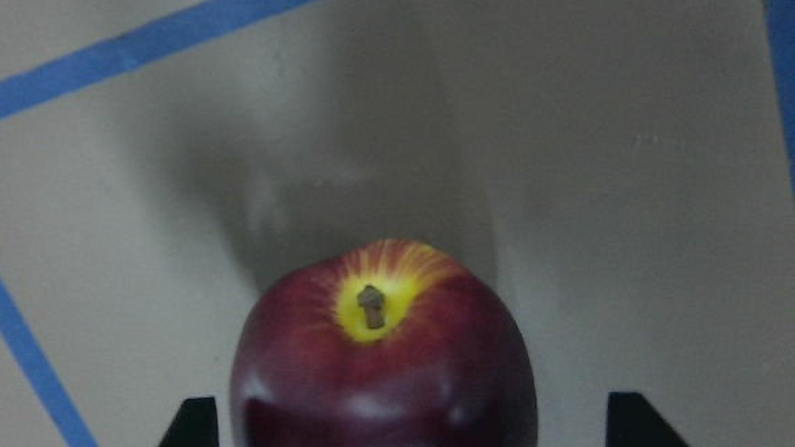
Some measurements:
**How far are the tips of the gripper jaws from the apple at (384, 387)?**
2.4 centimetres

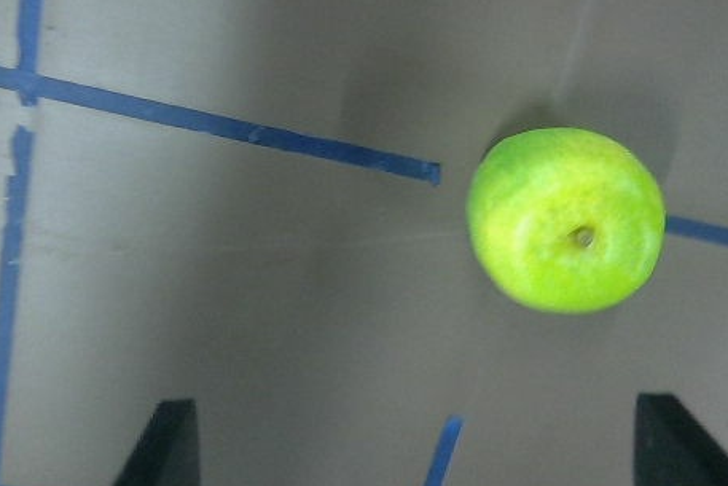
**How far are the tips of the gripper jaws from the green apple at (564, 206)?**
18.4 centimetres

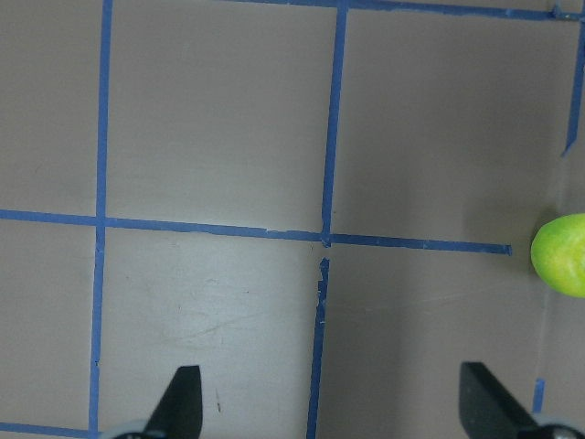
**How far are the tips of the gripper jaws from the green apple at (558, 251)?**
32.9 centimetres

